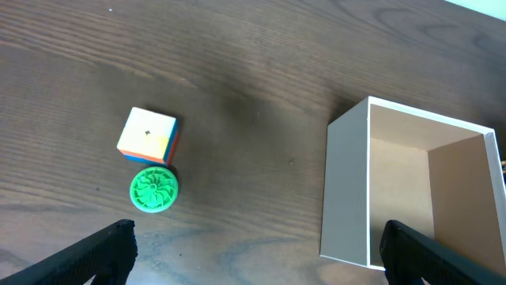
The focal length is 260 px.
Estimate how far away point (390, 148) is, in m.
0.405
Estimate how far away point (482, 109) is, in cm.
48.3
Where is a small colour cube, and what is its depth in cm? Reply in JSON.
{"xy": [146, 143], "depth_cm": 27.6}
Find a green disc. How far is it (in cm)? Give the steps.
Location: (153, 186)
Opposite edges: (138, 173), (170, 205)
Span in the image = √((170 − 138)² + (205 − 173)²) = 45 px
Real span ≈ 5.1 cm
Depth = focal length × real span / span in the image = 260 × 5.1 / 45 = 29.5 cm
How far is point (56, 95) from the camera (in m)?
0.318
